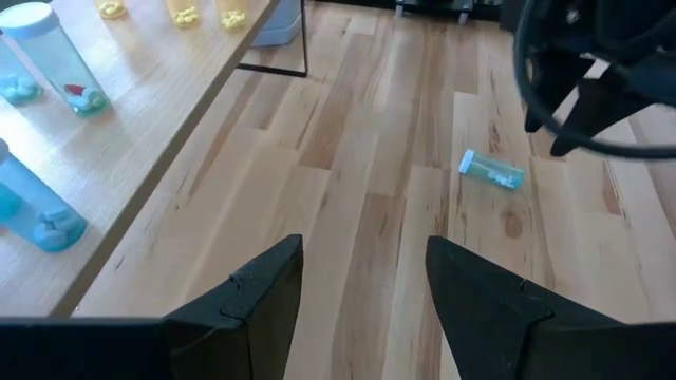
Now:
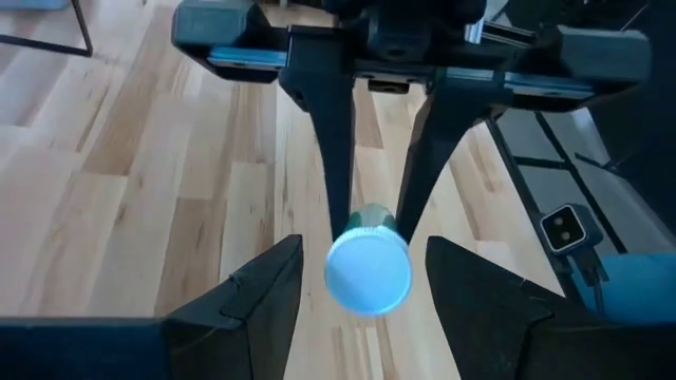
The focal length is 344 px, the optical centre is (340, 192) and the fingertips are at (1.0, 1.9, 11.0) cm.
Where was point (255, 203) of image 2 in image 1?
[431, 202]
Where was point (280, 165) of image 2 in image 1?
[455, 171]
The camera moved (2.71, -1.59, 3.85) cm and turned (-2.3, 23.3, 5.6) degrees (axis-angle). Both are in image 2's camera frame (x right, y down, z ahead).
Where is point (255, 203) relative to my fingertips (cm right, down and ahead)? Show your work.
In image 1: (431, 202)
Lens distortion: small
Without the rotation = (431, 202) rotated by (2.3, -23.3, -5.6) degrees = (289, 186)
Shift in x = 289 - 255 = 34 px
Pixels from centre = 289 - 340 = -51 px
Depth = (focal length × move right - pixels from centre × move ahead) / shift = (344 × 2.71 - (-51) × 3.85) / 34 = (932.24 - (-196.35)) / 34 = 1128.59 / 34 = 33.2 cm
Right of the camera = (x - centre x) × depth / focal length = (255 - 340) × 33.2 / 344 = -8.2 cm
Down from the camera = (y - centre y) × depth / focal length = (203 - 192) × 33.2 / 344 = 1.1 cm
Offset = (right, down, depth) - fingertips = (-8.2, 1.1, 33.2) - (1.0, 1.9, 11.0) = (-9.2, -0.8, 22.2) cm
Between the fingers? no
